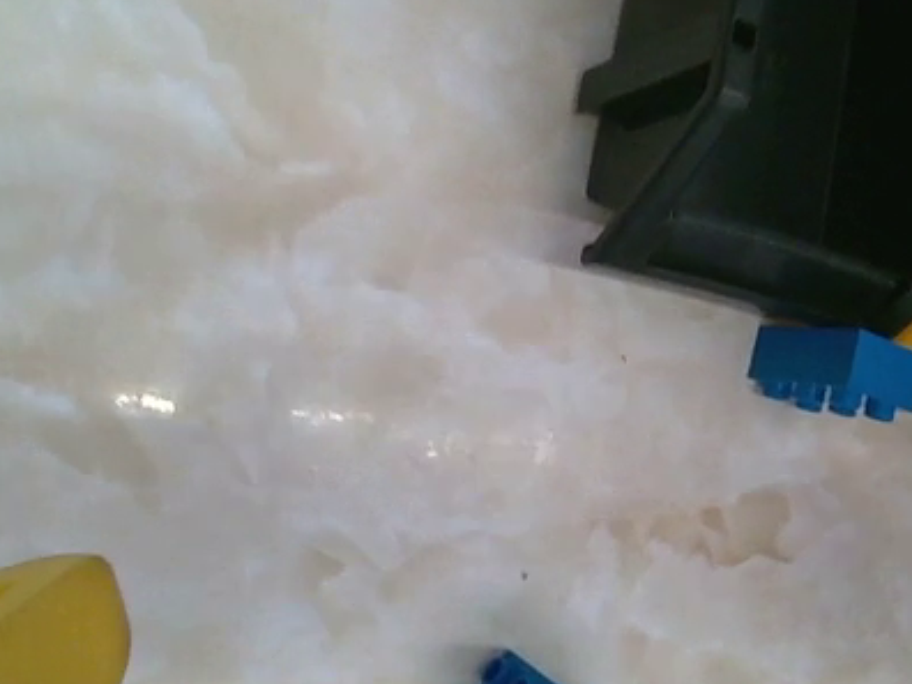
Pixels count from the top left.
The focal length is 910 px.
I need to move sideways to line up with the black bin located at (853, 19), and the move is 109 mm to the right.
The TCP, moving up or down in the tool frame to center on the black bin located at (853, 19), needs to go 10 mm up.
